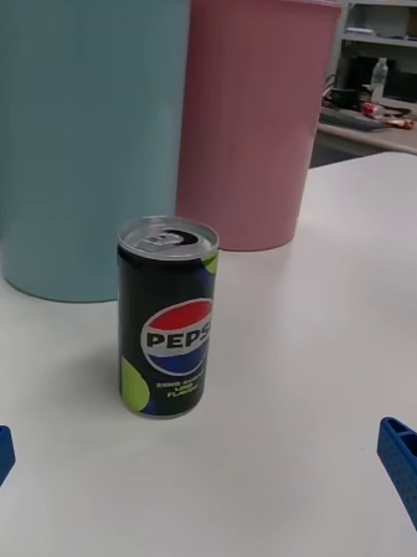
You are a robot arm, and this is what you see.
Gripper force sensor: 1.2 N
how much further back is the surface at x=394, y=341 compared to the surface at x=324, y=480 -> Just about 0.125 meters.
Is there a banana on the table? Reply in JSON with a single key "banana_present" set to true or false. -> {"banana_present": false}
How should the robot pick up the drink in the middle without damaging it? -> Grip it gently around its sides and keep it upright, so the thin metal isn't dented and nothing spills.
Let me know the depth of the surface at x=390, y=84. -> About 6.797 meters from the camera.
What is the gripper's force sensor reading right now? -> 1.2 N
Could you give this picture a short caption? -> Pepsi can on a white table
